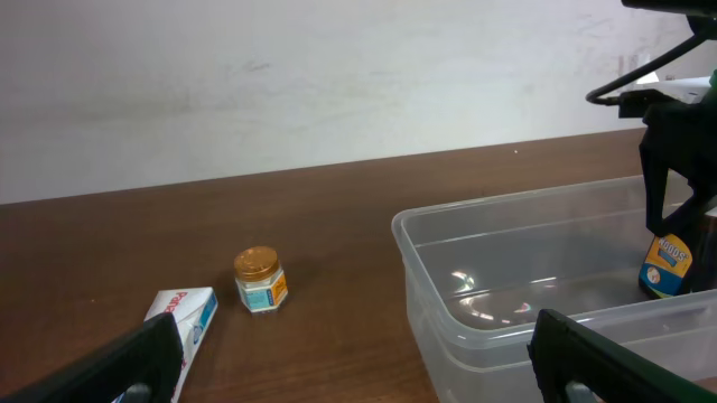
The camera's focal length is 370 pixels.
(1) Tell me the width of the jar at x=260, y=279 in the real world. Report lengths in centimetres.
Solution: 4.0
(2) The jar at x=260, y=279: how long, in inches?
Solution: 2.4
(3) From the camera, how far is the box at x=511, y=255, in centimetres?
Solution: 32.3
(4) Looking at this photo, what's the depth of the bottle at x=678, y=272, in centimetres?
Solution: 28.9
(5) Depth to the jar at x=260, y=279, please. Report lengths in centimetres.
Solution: 31.8
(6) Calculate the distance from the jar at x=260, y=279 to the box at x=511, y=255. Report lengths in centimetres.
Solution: 22.3
